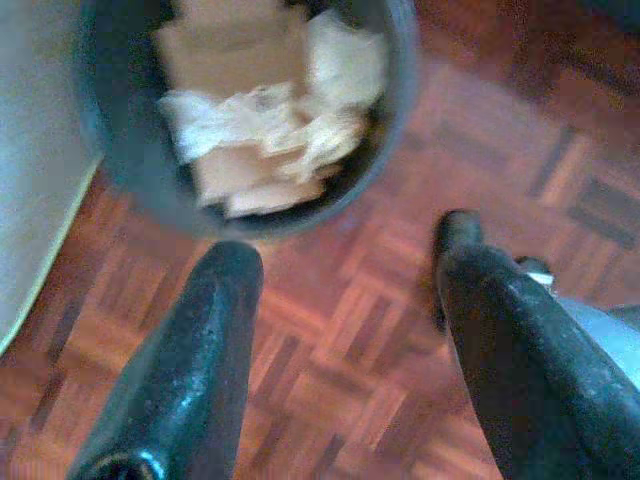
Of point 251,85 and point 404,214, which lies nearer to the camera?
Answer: Point 251,85
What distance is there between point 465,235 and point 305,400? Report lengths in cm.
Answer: 37.6 cm
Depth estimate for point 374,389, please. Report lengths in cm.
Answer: 66.3 cm
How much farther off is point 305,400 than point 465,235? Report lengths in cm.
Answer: 9.5 cm
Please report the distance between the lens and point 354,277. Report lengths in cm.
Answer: 64.1 cm
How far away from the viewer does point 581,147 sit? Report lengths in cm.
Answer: 58.8 cm
